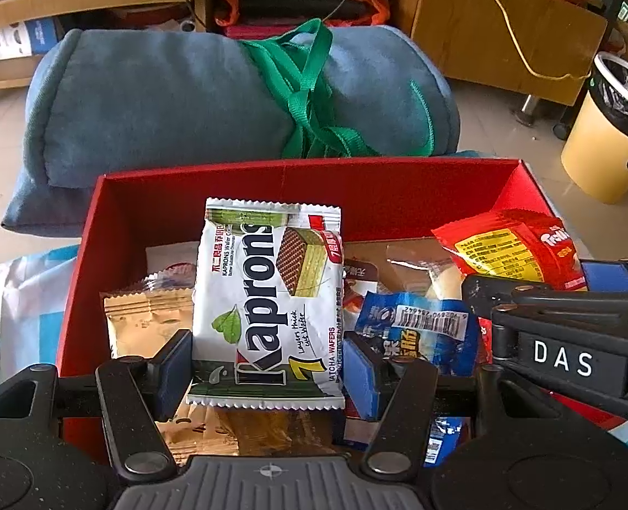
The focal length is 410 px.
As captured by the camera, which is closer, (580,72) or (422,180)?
(422,180)

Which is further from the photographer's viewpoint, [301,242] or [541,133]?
[541,133]

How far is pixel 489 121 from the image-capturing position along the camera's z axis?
3.006 feet

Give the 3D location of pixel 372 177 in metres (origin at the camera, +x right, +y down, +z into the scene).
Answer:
(0.037, -0.048, 0.255)

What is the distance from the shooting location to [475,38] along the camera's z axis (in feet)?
2.22

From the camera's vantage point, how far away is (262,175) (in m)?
0.24

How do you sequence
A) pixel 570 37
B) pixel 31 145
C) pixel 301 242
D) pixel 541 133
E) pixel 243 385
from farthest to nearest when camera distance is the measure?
1. pixel 541 133
2. pixel 570 37
3. pixel 31 145
4. pixel 301 242
5. pixel 243 385

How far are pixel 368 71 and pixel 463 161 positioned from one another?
13.5 centimetres

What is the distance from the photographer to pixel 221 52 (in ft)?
1.03

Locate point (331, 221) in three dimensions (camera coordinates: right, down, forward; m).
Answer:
(0.007, -0.013, 0.166)

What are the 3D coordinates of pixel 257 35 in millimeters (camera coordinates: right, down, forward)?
(-98, -410, 685)

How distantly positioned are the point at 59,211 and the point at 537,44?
0.85 meters

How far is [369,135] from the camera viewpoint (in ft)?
1.05

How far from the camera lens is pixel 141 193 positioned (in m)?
0.24

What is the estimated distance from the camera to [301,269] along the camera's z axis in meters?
0.15

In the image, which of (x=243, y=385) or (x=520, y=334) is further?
(x=243, y=385)

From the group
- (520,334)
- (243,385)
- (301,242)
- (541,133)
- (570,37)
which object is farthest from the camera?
(541,133)

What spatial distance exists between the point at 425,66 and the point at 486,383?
338mm

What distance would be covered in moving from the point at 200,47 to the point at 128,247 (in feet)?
0.62

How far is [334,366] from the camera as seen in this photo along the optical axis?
143 mm

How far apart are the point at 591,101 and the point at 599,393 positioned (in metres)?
0.91

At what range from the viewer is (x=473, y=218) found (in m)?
0.19

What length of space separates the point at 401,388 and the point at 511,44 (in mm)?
825
